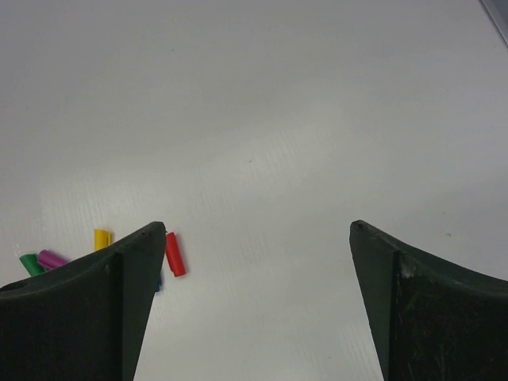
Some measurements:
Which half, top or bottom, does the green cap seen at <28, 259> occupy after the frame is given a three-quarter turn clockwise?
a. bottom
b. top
a
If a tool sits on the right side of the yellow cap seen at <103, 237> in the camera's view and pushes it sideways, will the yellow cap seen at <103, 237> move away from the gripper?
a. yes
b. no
a
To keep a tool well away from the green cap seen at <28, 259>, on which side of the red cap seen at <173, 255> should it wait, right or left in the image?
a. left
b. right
b
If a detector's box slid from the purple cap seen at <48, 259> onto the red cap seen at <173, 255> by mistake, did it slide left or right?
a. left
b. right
b
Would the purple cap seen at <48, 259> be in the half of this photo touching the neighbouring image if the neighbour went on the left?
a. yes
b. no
a
